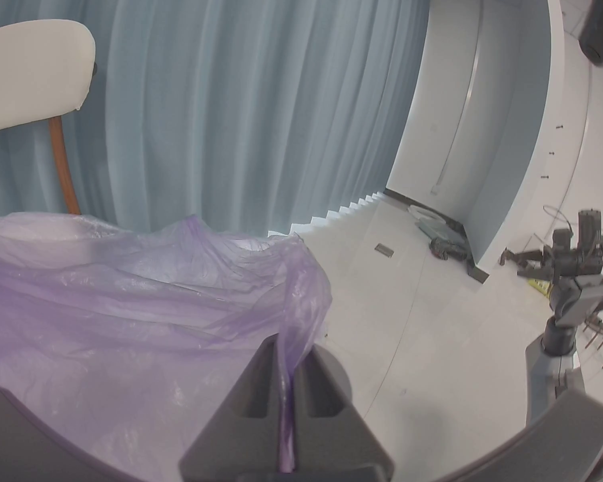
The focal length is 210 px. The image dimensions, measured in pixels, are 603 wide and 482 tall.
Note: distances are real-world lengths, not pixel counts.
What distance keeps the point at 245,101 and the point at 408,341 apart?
1.043 meters

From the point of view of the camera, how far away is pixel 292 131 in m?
0.864

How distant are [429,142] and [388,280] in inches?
76.17

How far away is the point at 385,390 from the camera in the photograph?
56.8 cm

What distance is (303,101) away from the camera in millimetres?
795

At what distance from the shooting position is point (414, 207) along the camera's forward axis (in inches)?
85.19

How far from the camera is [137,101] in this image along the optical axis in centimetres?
34.4

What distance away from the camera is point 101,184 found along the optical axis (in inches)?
14.10

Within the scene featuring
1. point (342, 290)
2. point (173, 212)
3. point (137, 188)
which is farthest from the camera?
point (342, 290)

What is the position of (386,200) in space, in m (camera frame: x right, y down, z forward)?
(1.003, -0.463, 2.341)

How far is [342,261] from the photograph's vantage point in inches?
44.01

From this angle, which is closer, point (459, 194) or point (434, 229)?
point (434, 229)

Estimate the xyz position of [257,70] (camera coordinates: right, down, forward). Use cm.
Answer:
(-12.6, -53.2, 51.5)

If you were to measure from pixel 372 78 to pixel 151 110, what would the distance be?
1.292 meters

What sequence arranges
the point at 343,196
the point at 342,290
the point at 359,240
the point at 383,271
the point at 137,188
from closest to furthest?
the point at 137,188
the point at 342,290
the point at 383,271
the point at 359,240
the point at 343,196

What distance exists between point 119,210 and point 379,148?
1.870 metres

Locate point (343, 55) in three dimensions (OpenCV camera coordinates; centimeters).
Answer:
(22.4, -88.5, 77.4)

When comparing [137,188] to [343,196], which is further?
[343,196]

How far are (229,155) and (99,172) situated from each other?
386 mm

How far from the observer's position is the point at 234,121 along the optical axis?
21.75 inches

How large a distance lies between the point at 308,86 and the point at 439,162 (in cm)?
203.9

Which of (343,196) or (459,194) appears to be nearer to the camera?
(343,196)

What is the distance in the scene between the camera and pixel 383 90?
4.096 feet
